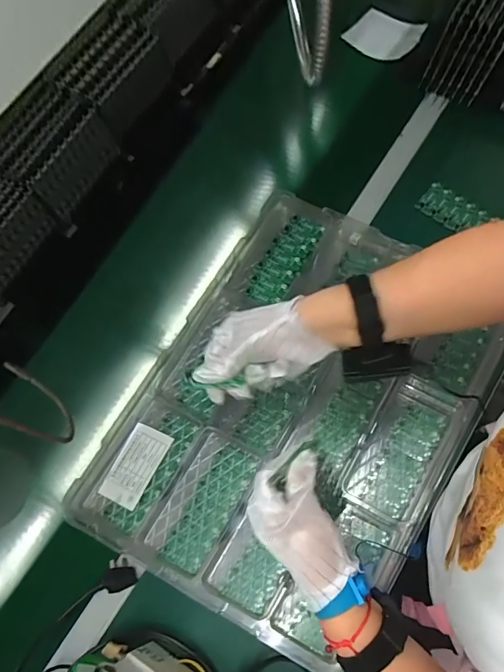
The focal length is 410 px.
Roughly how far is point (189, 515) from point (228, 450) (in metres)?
0.099

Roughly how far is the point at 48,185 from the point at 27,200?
44 mm

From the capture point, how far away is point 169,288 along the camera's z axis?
96.0 cm

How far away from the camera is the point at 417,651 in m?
0.267

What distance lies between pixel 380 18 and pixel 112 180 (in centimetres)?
62.2

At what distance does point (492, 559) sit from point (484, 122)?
0.804 metres

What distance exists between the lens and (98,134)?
2.699 ft

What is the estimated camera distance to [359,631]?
0.836 ft

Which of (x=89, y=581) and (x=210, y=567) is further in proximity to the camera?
(x=89, y=581)

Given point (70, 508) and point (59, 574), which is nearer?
point (70, 508)

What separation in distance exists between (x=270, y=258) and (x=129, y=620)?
21.09 inches

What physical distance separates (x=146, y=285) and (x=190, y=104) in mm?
337

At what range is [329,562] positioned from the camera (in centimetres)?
27.7

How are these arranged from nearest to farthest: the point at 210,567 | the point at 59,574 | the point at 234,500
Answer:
1. the point at 210,567
2. the point at 234,500
3. the point at 59,574

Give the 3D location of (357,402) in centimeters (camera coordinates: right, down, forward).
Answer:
(14.7, 9.9, 54.4)

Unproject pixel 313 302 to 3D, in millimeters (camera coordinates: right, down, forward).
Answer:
(56, -20, 375)

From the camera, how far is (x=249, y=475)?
51.8 cm

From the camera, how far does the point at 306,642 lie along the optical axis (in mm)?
399

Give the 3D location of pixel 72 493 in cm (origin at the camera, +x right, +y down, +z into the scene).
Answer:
(-23.3, 21.7, 54.2)

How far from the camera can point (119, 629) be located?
464mm

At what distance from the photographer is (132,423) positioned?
571mm

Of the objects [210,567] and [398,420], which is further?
[398,420]

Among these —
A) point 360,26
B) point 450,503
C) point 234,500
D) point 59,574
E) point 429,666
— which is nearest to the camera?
point 429,666
